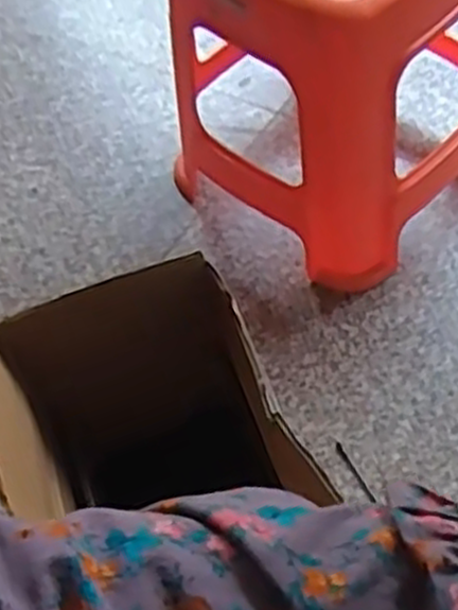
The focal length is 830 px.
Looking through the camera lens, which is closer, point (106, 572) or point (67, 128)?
point (106, 572)

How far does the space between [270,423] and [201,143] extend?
1.645ft

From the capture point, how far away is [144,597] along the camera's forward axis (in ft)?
0.87

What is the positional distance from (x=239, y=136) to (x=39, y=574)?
0.95 metres

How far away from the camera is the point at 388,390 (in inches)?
34.39

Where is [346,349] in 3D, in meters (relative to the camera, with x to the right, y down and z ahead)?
(0.130, 0.050, 0.912)

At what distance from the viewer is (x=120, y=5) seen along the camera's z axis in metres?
1.31

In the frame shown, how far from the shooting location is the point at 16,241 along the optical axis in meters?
1.05

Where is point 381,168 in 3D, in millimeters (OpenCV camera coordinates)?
(160, -141, 879)

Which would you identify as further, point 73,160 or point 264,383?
point 73,160

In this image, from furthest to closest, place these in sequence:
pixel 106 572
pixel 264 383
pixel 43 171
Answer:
1. pixel 43 171
2. pixel 264 383
3. pixel 106 572

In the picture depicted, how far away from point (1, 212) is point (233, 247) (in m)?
0.29

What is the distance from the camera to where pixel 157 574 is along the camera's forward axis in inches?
10.67

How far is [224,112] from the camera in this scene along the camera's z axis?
1159 millimetres

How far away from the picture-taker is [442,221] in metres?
1.01

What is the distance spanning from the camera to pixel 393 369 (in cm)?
88.8

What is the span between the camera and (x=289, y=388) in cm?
88.9

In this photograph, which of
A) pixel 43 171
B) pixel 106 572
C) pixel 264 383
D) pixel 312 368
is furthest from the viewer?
pixel 43 171

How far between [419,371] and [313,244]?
184 millimetres

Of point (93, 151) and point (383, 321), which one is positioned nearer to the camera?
point (383, 321)

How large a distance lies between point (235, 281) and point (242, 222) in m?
0.08

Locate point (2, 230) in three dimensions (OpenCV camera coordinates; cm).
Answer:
(-26.4, -8.3, 106.4)

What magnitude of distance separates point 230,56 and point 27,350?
56.9 cm
